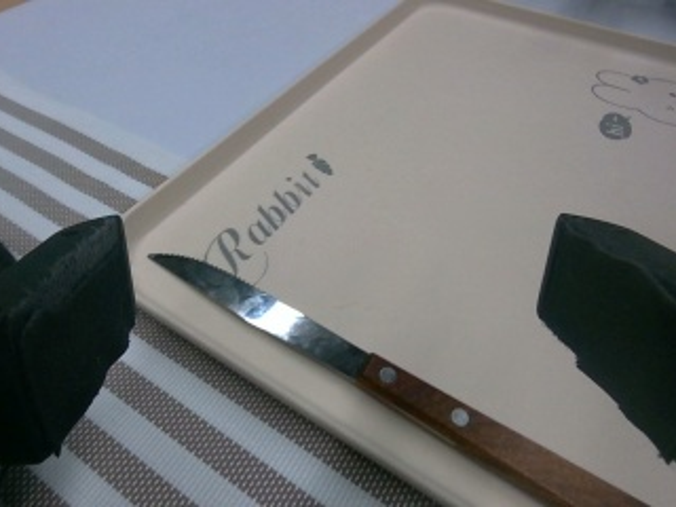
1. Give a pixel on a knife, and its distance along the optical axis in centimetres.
(353, 358), 18.0 cm
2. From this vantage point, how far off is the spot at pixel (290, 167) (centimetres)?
25.3 cm.
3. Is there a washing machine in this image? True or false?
False.
